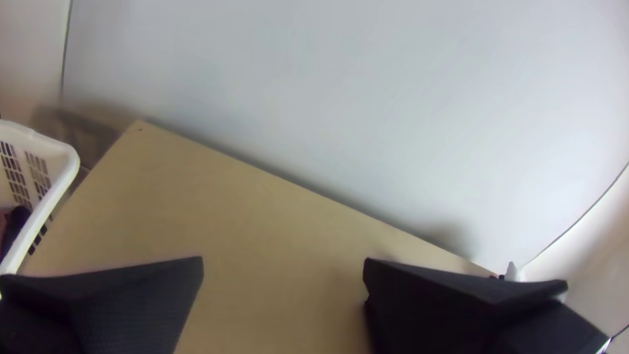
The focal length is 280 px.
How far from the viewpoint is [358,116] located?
585 mm

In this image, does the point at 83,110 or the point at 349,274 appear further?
the point at 83,110

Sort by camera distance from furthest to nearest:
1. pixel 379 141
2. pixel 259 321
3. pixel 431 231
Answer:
1. pixel 431 231
2. pixel 379 141
3. pixel 259 321

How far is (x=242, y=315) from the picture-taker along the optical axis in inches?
12.83

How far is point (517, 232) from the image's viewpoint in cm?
81.5

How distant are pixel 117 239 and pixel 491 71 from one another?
0.76 m

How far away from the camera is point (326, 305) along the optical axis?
1.318 feet

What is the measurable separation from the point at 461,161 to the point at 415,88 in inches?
9.65

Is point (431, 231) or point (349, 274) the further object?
point (431, 231)

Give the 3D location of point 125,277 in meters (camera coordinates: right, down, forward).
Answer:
(-0.048, 0.025, 0.055)

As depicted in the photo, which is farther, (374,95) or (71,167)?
(374,95)

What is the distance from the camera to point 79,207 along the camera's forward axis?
292 mm

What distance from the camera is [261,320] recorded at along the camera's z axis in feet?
1.09

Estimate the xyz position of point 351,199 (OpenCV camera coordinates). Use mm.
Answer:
(103, 60, 747)

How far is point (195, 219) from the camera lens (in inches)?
15.44

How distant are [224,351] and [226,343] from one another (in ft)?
0.04

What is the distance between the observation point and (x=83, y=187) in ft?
1.04

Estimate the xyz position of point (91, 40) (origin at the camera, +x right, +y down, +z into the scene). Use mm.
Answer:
(-527, -353, 444)

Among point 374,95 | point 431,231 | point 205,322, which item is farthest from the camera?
point 431,231

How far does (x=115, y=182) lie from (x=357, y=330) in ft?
1.52

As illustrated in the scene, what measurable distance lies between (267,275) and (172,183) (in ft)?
0.72

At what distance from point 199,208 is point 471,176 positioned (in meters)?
0.68

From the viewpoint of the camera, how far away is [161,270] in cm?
6.7
